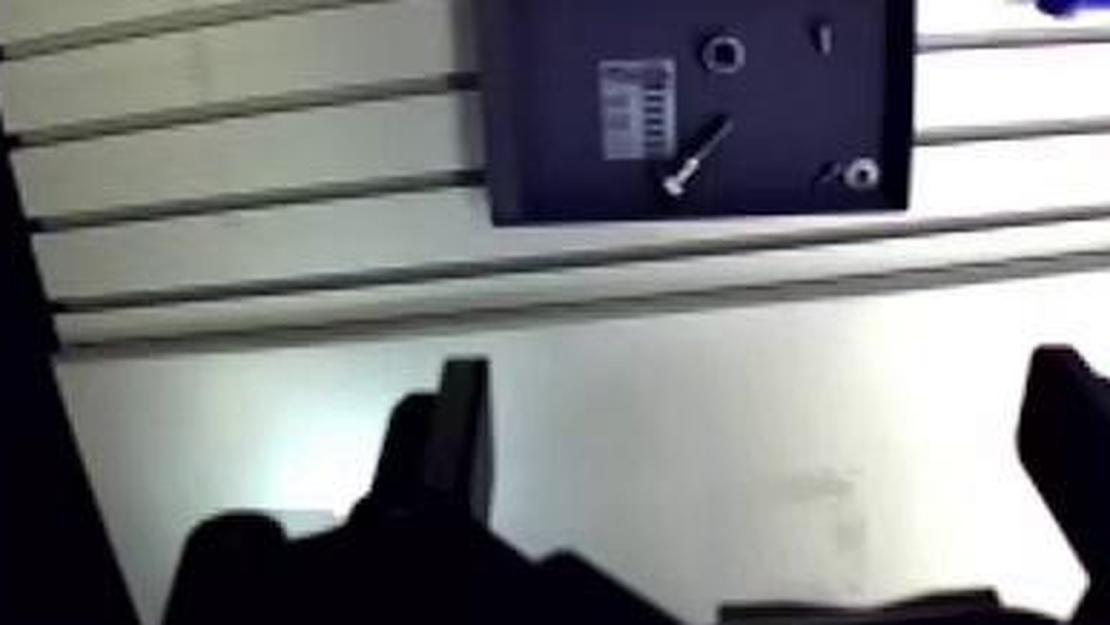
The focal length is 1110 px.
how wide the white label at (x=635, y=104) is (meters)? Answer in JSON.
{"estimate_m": 0.037}
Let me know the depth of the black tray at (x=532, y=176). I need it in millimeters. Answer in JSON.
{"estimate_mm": 554}
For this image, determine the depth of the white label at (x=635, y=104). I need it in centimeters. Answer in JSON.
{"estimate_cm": 54.1}
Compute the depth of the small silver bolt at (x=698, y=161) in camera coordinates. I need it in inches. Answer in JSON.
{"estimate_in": 21.4}
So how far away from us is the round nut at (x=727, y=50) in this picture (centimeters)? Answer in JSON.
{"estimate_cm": 52.9}
